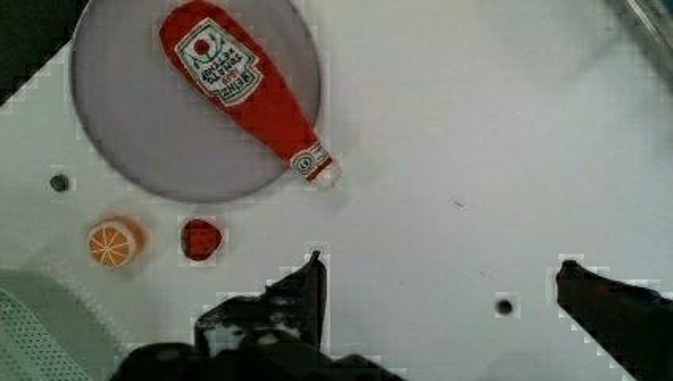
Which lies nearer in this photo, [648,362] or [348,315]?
[648,362]

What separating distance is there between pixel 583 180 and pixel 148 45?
1.437ft

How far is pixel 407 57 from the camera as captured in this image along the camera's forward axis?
50.7 centimetres

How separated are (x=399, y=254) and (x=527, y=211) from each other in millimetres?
136

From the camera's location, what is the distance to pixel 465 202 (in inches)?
19.52

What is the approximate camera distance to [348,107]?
1.669ft

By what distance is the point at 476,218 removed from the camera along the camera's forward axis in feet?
1.62

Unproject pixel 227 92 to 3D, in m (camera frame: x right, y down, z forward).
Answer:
(-0.103, -0.080, 0.429)

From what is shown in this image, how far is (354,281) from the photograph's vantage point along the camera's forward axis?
0.49m

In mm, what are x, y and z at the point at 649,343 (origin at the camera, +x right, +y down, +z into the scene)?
(75, 40, 121)

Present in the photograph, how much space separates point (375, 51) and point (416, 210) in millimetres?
169

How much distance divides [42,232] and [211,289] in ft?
0.58

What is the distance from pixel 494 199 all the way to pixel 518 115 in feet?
0.30

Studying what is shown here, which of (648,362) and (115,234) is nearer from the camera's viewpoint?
(648,362)

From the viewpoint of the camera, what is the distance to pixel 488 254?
0.49 metres

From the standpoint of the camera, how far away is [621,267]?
1.576ft

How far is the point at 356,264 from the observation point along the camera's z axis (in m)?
0.49

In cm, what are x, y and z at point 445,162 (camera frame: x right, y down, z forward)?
(10.3, -2.2, 50.1)

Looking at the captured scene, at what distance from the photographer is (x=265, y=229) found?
49.4 centimetres

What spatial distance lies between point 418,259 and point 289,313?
0.39 meters
